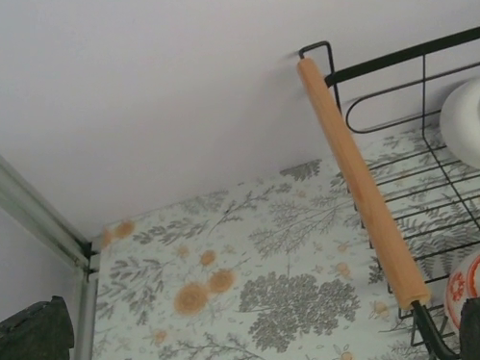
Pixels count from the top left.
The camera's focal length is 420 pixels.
Question: Which direction, left or right, do you sweep the wooden handle to get it closer to the gripper, as the camera sees it?
Answer: left

Question: Would pushing the wooden handle toward the gripper mean moving it rightward in the camera's view?
Answer: no

